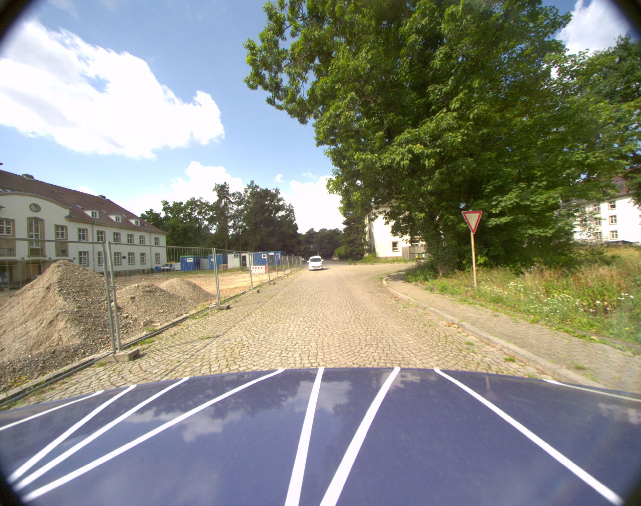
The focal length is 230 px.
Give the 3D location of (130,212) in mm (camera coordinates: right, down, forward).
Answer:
(-43885, -9774, 51610)

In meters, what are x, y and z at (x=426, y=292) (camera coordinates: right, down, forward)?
(4.19, 1.50, 9.01)

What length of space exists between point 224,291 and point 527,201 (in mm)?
16652

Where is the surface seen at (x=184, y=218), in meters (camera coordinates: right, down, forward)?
(-44.88, -12.04, 73.70)

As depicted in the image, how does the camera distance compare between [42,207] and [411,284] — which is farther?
[42,207]

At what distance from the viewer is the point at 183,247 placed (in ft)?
257

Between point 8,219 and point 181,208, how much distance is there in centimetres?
4151

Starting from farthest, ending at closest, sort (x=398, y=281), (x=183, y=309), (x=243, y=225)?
1. (x=243, y=225)
2. (x=398, y=281)
3. (x=183, y=309)

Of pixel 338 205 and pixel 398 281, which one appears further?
pixel 398 281

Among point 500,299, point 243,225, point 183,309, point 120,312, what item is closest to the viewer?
point 500,299

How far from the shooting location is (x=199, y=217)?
72.2 meters

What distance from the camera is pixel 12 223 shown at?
28120mm

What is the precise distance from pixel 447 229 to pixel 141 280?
3786 centimetres

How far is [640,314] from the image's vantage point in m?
3.49

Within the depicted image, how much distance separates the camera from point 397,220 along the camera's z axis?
11765 mm

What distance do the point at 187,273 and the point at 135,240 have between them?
20758 millimetres

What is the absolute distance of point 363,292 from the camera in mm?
10203

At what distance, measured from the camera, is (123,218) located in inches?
1828

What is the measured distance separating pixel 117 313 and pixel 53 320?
163 centimetres

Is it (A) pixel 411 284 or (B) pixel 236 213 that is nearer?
(A) pixel 411 284

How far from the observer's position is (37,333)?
4.85 meters

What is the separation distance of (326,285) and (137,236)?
51.6m

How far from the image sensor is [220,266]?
4069cm
